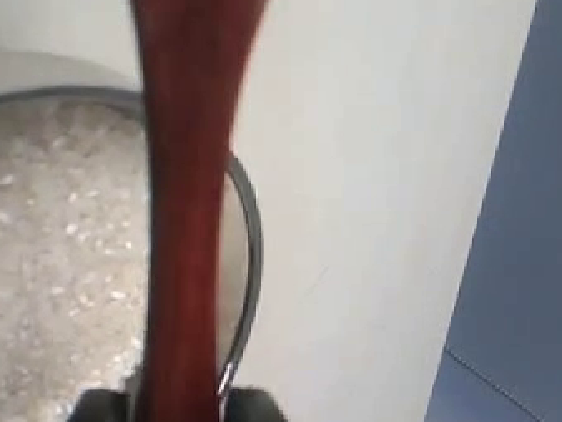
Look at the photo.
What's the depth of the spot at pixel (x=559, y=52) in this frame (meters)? 0.651 m
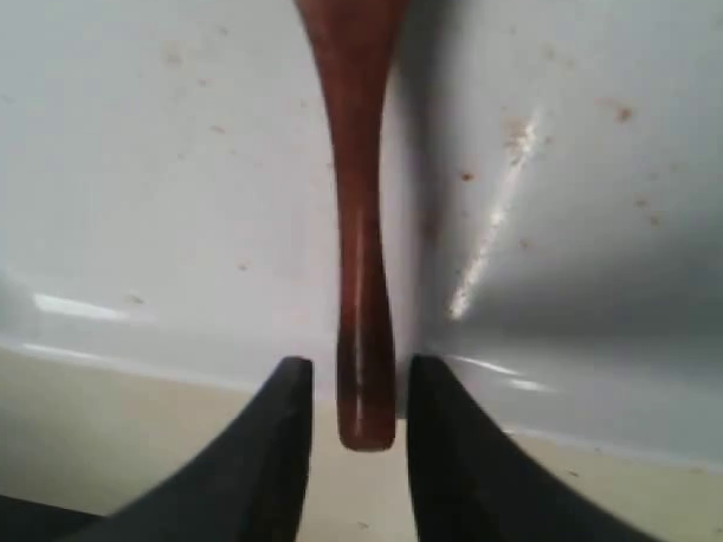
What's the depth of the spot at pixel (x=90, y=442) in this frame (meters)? 0.220 m
